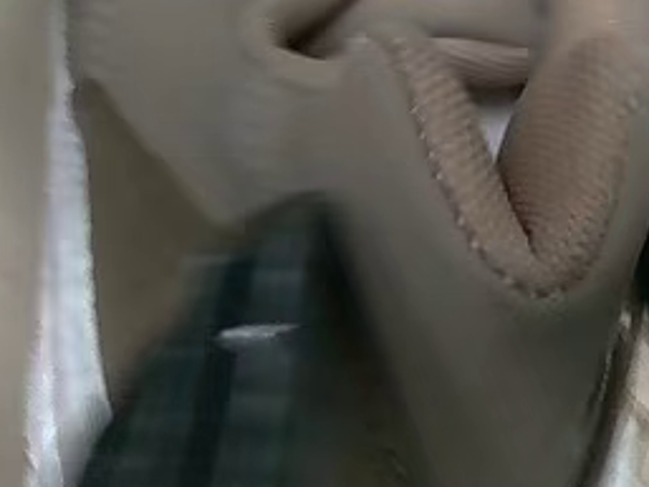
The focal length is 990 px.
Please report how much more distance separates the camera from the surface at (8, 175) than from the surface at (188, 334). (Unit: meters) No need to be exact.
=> around 0.17 m
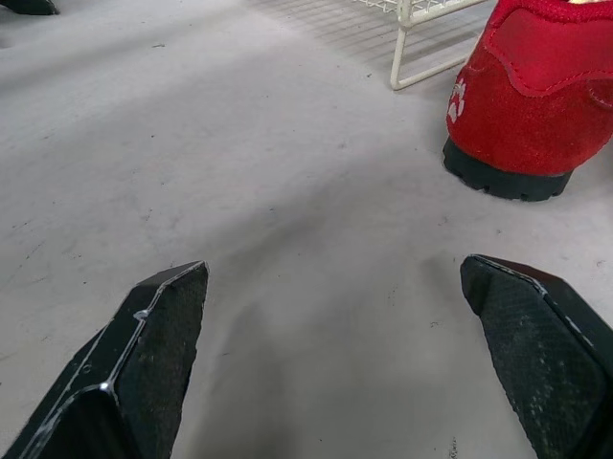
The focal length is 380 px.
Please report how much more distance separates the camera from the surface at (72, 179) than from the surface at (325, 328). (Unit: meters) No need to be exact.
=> around 0.06 m
